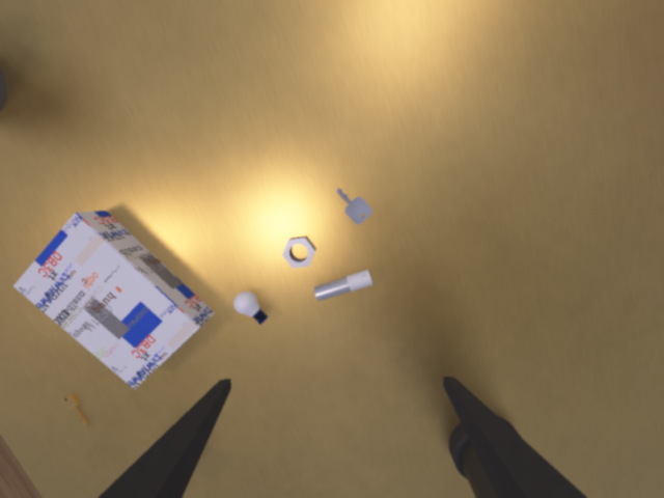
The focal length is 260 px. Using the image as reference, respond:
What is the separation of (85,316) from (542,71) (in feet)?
1.780

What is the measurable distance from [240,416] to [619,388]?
18.94 inches

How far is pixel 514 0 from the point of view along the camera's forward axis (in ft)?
0.826

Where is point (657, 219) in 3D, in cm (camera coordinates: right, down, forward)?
(35.2, -3.2, 28.6)

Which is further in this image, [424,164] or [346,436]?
[346,436]

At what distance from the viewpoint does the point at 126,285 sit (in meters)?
0.283

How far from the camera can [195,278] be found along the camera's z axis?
317 mm

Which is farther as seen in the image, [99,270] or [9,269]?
[9,269]

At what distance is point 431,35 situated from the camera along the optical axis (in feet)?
0.852

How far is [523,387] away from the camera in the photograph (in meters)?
0.331

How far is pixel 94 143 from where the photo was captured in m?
0.290

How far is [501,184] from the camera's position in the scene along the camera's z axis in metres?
0.284

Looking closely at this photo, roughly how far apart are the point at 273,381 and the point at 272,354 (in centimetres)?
3.8

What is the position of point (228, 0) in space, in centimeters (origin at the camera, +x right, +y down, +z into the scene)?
(-10.1, -24.4, 26.0)

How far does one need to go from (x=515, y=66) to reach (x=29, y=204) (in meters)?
0.549

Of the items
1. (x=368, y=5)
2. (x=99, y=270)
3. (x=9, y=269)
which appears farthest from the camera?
(x=9, y=269)

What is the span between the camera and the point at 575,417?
33.6 cm
